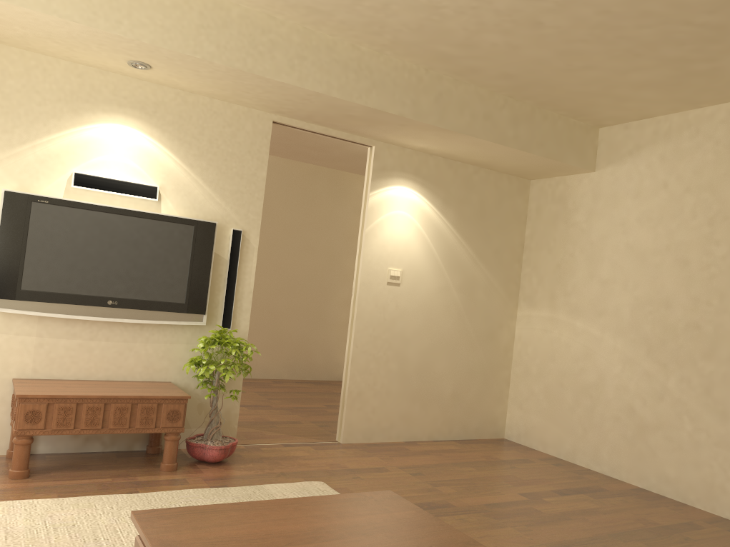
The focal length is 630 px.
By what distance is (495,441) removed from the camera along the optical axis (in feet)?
20.0

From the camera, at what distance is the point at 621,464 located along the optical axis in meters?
5.16

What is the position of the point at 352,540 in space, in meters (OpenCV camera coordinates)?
(-0.04, 0.87, 2.07)

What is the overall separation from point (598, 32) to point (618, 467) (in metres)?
3.40

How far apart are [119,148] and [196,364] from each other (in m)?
1.60

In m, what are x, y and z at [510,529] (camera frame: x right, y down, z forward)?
(0.85, 1.51, 3.73)

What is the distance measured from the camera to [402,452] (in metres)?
5.29

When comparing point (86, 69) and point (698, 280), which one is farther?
point (698, 280)

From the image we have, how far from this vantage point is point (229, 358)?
4.83 meters

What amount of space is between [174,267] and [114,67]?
54.8 inches

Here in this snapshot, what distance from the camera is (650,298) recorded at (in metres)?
5.10

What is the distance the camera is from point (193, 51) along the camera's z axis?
3835 millimetres

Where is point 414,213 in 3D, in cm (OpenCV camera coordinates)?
(44, -54, 566)

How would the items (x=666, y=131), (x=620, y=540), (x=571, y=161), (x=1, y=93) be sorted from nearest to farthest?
(x=620, y=540), (x=1, y=93), (x=666, y=131), (x=571, y=161)

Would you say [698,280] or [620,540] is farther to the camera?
[698,280]

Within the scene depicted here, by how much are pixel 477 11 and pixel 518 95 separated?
1499 mm

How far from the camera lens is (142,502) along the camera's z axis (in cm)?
351

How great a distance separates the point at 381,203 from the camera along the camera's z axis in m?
5.48

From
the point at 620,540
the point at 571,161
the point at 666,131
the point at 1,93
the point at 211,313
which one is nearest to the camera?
the point at 620,540

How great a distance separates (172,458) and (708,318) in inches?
154

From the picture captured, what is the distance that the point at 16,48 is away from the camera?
404cm

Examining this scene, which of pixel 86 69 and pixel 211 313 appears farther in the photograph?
pixel 211 313

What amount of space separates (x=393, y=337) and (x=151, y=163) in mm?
2475
